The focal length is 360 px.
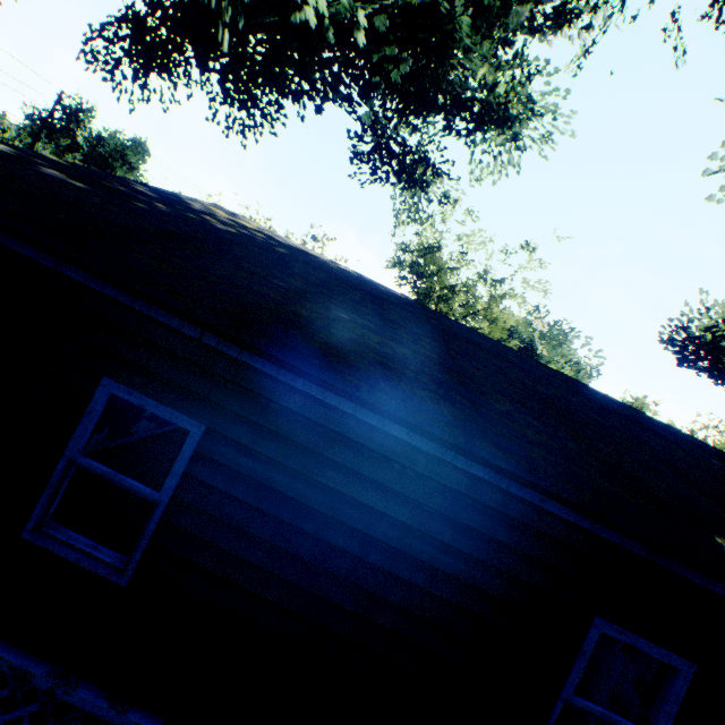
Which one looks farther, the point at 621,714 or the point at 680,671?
the point at 621,714

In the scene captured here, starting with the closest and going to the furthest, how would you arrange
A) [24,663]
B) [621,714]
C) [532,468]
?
[532,468] → [24,663] → [621,714]

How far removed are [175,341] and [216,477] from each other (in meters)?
1.31

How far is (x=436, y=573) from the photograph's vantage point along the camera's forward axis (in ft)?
10.9

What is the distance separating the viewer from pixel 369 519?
3.33 meters

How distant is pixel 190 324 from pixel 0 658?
11.8 feet

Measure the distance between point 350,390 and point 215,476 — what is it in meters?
1.99

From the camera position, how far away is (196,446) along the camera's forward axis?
332 centimetres

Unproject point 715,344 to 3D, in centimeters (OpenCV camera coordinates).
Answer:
(1225, -61, 1259)

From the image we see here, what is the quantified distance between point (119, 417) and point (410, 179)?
898 inches

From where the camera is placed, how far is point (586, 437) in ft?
11.8

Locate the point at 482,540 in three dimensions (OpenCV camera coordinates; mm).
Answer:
(1101, 1644, 3340)

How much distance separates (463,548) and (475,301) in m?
27.9

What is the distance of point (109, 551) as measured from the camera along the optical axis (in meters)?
3.51

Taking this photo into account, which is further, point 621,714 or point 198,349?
point 621,714

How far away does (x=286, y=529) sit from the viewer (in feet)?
10.9

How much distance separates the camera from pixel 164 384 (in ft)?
10.9

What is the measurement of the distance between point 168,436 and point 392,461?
8.19m

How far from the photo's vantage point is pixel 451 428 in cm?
221

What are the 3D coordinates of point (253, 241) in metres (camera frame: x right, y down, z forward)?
(-1.72, -1.90, 5.70)

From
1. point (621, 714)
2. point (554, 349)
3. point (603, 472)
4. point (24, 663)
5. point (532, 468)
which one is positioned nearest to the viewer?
point (532, 468)

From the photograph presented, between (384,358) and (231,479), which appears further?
(231,479)

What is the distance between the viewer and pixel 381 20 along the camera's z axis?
14.0 m
